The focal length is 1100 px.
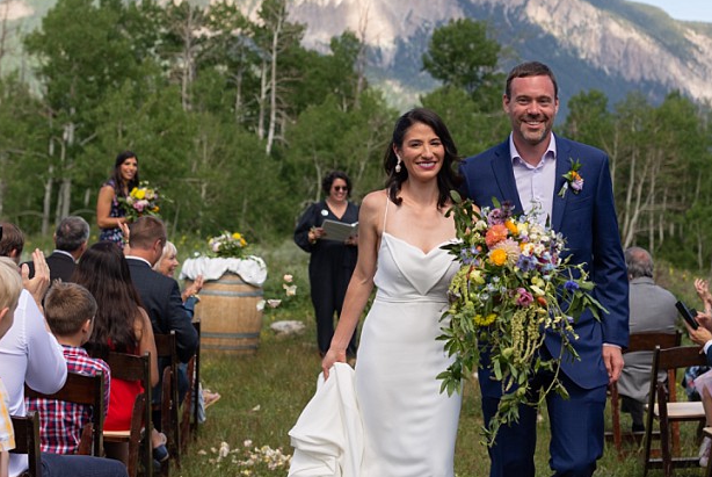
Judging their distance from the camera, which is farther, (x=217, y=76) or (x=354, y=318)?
(x=217, y=76)

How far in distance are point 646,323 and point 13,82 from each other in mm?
47883

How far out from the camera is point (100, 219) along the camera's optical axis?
36.6 ft

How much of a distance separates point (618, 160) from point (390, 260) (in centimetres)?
7273

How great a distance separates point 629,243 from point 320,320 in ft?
200

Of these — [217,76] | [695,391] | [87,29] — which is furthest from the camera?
[217,76]

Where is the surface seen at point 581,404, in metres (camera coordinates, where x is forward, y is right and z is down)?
(4.76, 0.97, 0.71)

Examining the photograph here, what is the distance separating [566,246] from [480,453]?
3971mm

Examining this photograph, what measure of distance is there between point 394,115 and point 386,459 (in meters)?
47.9

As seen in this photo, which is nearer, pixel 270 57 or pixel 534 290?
pixel 534 290

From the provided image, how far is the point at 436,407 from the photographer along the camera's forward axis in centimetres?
518

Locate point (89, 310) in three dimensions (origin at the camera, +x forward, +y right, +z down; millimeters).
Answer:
(5692, -1365, 368)

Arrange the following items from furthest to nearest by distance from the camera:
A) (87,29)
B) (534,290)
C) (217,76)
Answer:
(217,76)
(87,29)
(534,290)

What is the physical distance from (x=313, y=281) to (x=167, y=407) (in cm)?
548

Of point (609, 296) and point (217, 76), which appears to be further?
point (217, 76)

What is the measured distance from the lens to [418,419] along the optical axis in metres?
5.18

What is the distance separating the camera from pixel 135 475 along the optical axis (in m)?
6.18

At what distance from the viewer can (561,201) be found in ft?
15.9

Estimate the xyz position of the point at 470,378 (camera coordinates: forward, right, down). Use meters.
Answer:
(11.93, 1.23, 1.51)

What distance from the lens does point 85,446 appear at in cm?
543

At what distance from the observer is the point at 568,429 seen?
4758 millimetres

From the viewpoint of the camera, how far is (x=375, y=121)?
50.3 metres

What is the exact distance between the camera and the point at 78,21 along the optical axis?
45.2m
